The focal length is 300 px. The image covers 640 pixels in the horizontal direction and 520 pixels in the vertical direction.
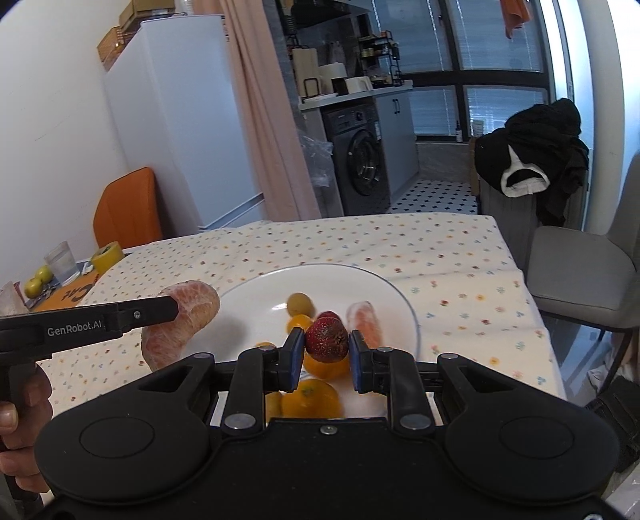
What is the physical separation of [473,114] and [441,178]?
69.3 centimetres

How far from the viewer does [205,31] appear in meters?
0.838

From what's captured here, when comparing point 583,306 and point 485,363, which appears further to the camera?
point 583,306

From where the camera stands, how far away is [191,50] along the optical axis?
32.34 inches

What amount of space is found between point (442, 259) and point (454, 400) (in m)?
0.286

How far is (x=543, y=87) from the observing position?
157.1 cm

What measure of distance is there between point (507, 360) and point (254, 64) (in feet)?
4.277

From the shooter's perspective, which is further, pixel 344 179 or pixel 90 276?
pixel 344 179

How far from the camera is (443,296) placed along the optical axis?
276mm

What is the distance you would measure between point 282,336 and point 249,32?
1272 millimetres

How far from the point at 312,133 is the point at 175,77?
82.9cm

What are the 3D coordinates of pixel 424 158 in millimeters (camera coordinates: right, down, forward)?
(876, -979, 2527)

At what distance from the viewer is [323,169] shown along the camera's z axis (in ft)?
4.941

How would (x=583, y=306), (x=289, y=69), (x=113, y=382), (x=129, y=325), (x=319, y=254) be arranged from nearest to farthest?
(x=129, y=325)
(x=113, y=382)
(x=319, y=254)
(x=583, y=306)
(x=289, y=69)

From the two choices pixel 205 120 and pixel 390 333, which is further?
pixel 205 120

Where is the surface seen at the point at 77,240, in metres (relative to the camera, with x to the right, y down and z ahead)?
(-1.187, -0.113, 1.030)

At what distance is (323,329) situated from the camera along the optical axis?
136 mm

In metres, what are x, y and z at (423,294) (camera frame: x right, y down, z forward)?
(0.092, 0.029, 0.284)

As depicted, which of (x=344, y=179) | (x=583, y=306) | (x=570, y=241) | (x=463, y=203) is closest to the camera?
(x=583, y=306)

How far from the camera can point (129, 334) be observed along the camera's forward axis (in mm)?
333

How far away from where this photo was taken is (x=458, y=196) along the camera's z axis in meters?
2.202

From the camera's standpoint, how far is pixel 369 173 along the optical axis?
6.229 feet

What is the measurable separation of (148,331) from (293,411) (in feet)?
0.385
